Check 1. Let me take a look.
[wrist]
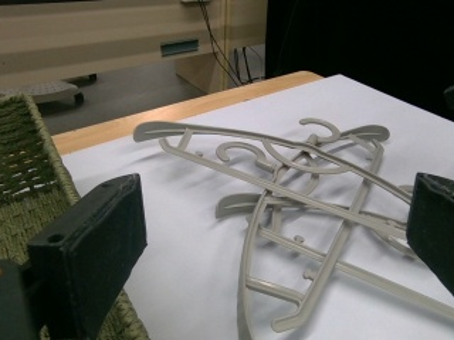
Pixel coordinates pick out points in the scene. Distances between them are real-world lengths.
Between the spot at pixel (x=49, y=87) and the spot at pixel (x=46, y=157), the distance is 1.632 m.
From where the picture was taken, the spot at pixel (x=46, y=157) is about 0.352 m away.
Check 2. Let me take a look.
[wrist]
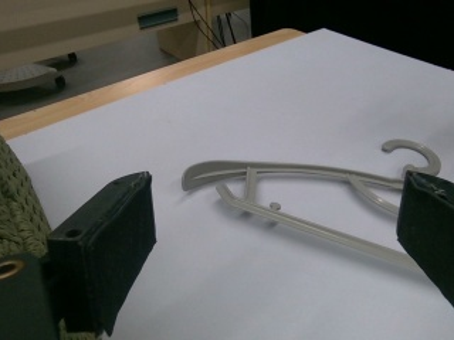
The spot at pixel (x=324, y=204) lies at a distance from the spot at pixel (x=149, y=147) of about 0.210 m.
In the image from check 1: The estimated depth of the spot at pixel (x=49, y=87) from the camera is 1.724 m.
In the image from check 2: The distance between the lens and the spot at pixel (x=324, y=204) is 0.295 m.
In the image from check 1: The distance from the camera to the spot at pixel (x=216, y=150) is 0.449 m.
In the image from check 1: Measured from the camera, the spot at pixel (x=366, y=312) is 0.262 m away.
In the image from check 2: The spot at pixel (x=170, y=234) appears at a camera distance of 0.279 m.
